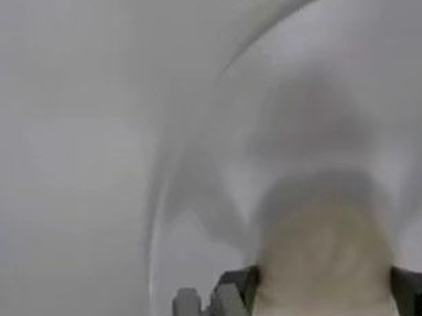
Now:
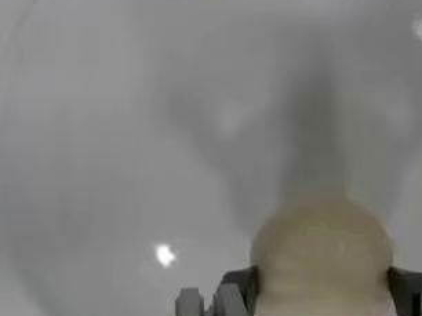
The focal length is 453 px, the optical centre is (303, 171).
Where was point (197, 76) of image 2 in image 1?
[353, 194]
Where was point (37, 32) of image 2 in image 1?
[196, 170]
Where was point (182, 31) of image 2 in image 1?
[336, 148]
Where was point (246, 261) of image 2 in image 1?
out of view
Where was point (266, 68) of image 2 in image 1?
out of view
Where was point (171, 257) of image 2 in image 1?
out of view
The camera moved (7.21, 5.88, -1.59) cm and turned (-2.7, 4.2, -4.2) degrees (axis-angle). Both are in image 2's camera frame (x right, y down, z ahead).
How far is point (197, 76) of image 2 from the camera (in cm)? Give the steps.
Same point in image 1: (353, 194)
Lens distortion: small
Without the rotation = (353, 194) rotated by (2.7, -4.2, 4.2) degrees = (319, 175)
Parallax in x = 319 - 197 = 122 px
Pixels from centre = 319 - 303 = 16 px
Depth = (focal length × move right - pixels from centre × move ahead) / parallax = (453 × 7.21 - 16 × (-1.59)) / 122 = (3266.13 - (-25.44)) / 122 = 3291.57 / 122 = 27.0 cm
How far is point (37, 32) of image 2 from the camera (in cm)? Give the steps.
Same point in image 1: (196, 170)
Lens distortion: small
Without the rotation = (196, 170) rotated by (2.7, -4.2, 4.2) degrees = (161, 139)
Parallax in x = 161 - 37 = 124 px
Pixels from centre = 161 - 303 = -142 px
Depth = (focal length × move right - pixels from centre × move ahead) / parallax = (453 × 7.21 - (-142) × (-1.59)) / 124 = (3266.13 - 225.78) / 124 = 3040.35 / 124 = 24.5 cm
